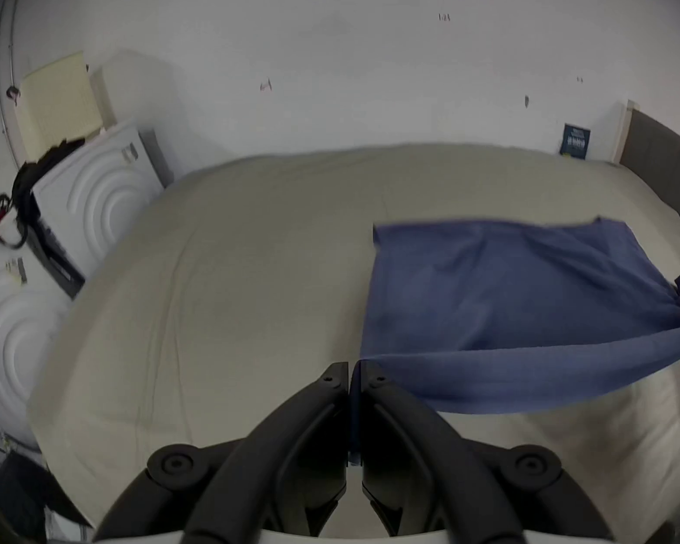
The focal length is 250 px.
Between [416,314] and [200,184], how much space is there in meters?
0.69

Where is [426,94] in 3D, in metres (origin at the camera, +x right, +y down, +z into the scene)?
(0.298, -0.625, 0.683)

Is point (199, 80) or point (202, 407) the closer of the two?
point (202, 407)

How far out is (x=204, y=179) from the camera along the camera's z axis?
64.9 cm

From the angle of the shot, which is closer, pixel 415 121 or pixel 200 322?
pixel 200 322

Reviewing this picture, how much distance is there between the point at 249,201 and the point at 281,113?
1.730 ft

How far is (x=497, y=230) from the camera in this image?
1.106 feet

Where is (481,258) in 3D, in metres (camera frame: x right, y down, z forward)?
(0.198, -0.017, 0.309)

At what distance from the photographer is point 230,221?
1.531 ft

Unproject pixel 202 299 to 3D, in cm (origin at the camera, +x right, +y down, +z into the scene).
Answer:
(-20.9, 4.4, 34.0)

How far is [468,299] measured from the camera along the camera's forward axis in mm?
275

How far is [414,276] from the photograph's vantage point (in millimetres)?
307

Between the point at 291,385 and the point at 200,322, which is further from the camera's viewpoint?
the point at 200,322

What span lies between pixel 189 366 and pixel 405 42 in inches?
39.66

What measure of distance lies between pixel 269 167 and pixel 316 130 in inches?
13.26

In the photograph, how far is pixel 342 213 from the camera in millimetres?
437

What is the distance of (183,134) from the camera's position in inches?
33.90

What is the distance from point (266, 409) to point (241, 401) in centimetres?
3.2

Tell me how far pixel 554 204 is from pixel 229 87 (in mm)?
1118

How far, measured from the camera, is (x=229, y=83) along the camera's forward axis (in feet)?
2.31

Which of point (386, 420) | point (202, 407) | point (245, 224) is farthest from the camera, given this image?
point (245, 224)

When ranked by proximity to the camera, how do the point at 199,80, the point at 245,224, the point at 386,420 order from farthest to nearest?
the point at 199,80 > the point at 245,224 > the point at 386,420

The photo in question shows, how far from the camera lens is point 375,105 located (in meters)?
0.75
